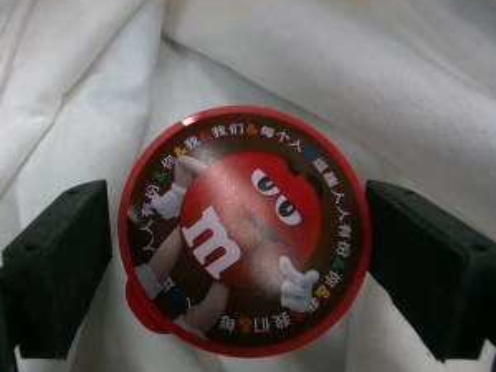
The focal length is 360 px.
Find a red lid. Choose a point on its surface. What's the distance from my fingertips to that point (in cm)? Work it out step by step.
Where the fingertips would meet: at (232, 199), depth ≈ 11.2 cm
Red lid: at (243, 228), depth ≈ 8.7 cm
Forward = object depth - fingertip depth = 8.7 - 11.2 = -2.5 cm
Right of the fingertips ≈ 0.1 cm
Down from the fingertips ≈ 0.6 cm
Distance = √(forward² + right² + down²) = √((-2.5)² + 0.1² + 0.6²) = 2.6 cm
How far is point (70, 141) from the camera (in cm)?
14.6
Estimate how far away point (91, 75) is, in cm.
15.9
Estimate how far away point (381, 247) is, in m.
0.09
